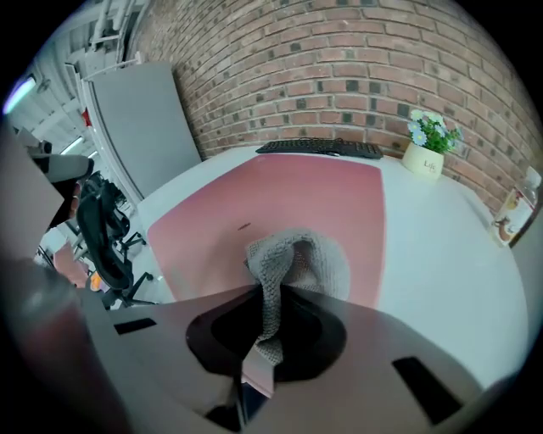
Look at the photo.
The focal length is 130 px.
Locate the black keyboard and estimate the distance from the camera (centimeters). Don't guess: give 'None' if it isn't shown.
(318, 147), 36 centimetres
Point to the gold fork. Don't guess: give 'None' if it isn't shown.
None
